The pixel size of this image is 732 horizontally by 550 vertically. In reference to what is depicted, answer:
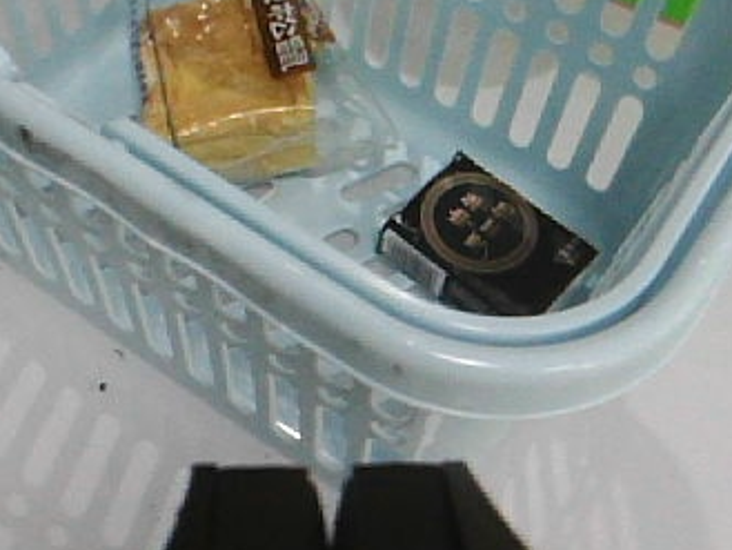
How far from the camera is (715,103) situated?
1.266ft

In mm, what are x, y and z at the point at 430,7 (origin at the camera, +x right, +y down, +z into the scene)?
(28, -115, 471)

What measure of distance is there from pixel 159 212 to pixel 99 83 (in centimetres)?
26.9

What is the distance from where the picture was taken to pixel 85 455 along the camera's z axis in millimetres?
412

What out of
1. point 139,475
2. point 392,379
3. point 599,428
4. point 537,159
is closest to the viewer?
point 392,379

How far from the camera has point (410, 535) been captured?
10.2 cm

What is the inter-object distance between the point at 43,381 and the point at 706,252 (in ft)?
0.883

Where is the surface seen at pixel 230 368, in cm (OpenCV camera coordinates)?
(-4.7, 3.2, 37.9)

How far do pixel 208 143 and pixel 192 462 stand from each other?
0.125 metres

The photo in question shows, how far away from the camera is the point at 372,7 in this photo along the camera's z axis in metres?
0.476

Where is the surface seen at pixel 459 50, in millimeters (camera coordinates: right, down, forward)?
(41, -100, 487)

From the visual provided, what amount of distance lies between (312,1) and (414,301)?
252 mm

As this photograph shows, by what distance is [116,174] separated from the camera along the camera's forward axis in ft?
0.833

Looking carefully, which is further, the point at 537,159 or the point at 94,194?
the point at 537,159

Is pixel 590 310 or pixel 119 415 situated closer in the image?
pixel 590 310

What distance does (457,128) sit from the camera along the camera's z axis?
492mm

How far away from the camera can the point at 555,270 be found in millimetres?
437

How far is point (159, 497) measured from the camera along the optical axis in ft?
1.332

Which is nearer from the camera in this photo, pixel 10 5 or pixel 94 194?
pixel 94 194

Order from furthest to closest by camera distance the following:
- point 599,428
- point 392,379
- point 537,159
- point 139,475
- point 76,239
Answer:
point 537,159 → point 599,428 → point 139,475 → point 76,239 → point 392,379

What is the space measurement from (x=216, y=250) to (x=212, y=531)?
154 millimetres

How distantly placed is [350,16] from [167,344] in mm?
178

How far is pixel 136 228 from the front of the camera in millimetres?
266
